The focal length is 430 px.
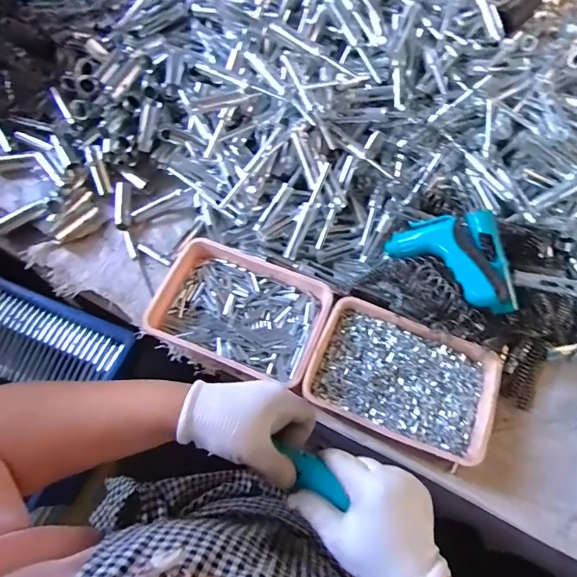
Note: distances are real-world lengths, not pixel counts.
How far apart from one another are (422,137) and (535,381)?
0.339 m

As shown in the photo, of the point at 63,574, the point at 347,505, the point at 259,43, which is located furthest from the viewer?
the point at 259,43

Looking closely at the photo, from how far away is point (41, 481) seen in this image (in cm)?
34.9

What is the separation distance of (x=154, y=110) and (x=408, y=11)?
359mm

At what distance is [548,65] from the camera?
1.788 feet

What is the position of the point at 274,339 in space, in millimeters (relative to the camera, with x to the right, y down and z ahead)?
(-17, 63, 524)

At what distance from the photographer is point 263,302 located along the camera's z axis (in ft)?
1.793

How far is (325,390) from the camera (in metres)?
0.485

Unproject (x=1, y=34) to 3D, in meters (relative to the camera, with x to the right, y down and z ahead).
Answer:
(-0.384, -0.340, 0.570)

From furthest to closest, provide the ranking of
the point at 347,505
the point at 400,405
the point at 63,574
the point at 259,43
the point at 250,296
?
1. the point at 259,43
2. the point at 250,296
3. the point at 400,405
4. the point at 347,505
5. the point at 63,574

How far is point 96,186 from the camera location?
0.605 meters

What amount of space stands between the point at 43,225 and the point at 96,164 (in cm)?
11.1

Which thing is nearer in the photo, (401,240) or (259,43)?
(401,240)

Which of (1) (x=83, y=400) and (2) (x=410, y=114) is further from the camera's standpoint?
(2) (x=410, y=114)

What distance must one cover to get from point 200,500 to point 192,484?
0.022 meters

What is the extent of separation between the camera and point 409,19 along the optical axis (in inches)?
21.57

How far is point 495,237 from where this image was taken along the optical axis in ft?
1.604

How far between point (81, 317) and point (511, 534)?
716 mm

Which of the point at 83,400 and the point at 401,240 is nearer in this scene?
the point at 83,400

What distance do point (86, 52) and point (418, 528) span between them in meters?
0.717

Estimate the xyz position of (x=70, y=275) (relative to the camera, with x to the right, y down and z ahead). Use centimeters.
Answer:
(-28.6, -1.7, 55.8)

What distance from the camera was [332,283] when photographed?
53.2cm

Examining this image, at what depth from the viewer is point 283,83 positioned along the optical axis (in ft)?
1.876
